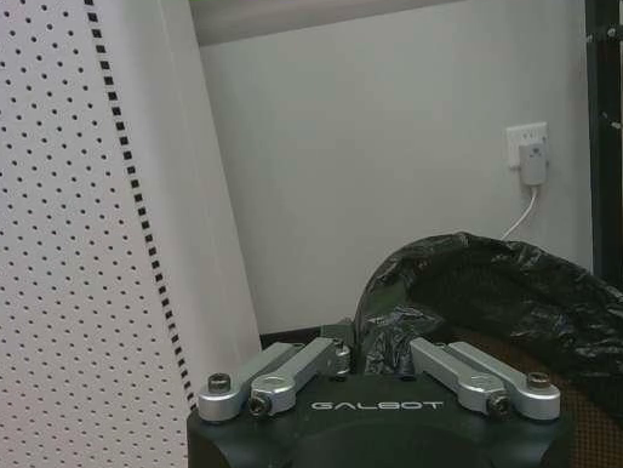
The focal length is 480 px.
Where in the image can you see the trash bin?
(530, 327)

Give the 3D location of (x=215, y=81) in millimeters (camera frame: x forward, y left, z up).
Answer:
(950, 191, 302)

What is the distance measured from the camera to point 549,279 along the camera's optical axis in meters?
0.28

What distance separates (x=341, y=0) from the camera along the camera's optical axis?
0.90m

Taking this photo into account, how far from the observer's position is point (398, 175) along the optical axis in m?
0.98

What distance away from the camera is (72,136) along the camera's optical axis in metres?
0.46

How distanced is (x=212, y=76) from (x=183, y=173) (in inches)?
18.88

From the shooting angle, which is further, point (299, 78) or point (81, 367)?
point (299, 78)

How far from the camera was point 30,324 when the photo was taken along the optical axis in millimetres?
515

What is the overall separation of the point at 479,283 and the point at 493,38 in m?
0.78

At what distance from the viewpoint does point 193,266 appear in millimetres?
526

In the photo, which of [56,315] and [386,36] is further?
[386,36]

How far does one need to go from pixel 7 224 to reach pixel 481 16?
85.5 cm

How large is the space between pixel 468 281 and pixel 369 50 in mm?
742

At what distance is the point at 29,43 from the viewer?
0.44m

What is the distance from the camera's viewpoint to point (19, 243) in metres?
0.49

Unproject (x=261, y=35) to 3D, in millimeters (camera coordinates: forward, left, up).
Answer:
(926, 98, 386)

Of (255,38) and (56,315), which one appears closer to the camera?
(56,315)
